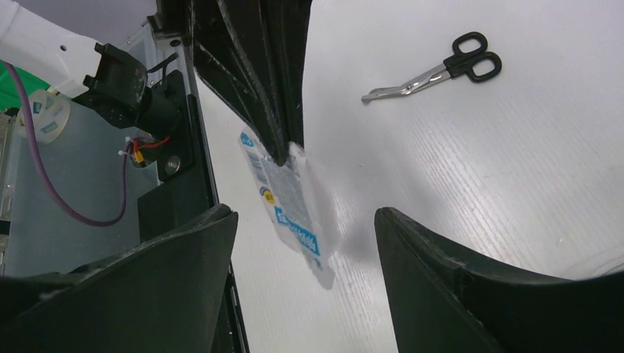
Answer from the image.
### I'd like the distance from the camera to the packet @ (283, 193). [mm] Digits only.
204

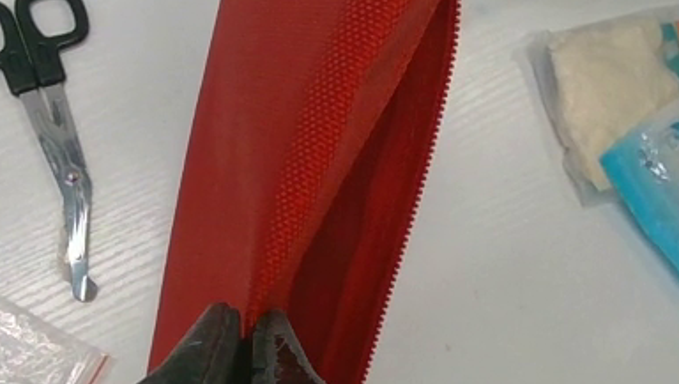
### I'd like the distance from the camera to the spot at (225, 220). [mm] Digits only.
152

